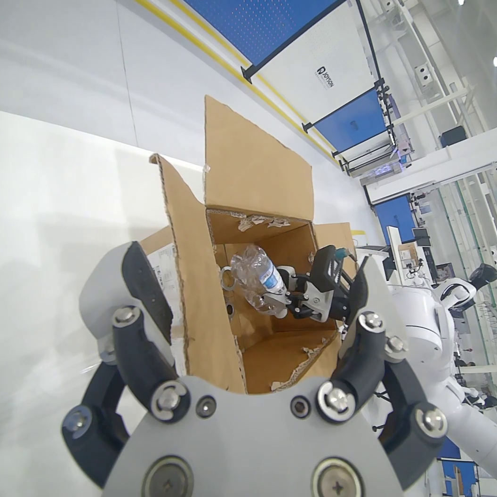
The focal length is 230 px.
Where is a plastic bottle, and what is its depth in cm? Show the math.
Location: (254, 269)
Edge pixels: (243, 291), (276, 269)
Apparent size = √((276 - 243)² + (291 - 269)²) = 40 px
Physical size ≈ 7.3 cm
Depth = focal length × physical size / apparent size = 230 × 7.3 / 40 = 42.0 cm
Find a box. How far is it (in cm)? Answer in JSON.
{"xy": [258, 185], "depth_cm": 32.0}
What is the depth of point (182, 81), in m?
1.43
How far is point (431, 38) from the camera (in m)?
4.24
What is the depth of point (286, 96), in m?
2.55
